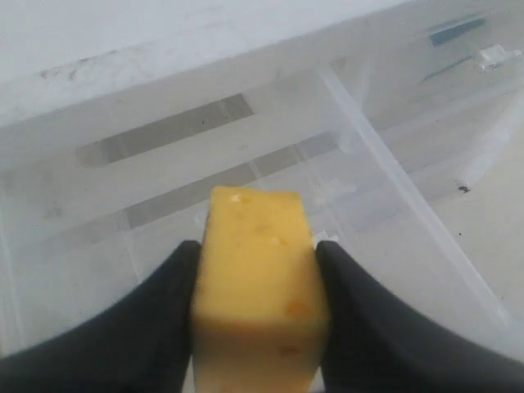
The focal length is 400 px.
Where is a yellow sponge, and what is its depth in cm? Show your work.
Position in the image: (259, 303)
Edge pixels: (195, 289), (323, 289)
Apparent size = 323 − 195 = 128 px
Physical size ≈ 3.1 cm
Depth = focal length × physical size / apparent size = 400 × 3.1 / 128 = 9.7 cm
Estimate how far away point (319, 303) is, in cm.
9.7
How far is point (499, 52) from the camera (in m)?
0.228
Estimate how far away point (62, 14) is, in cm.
15.2
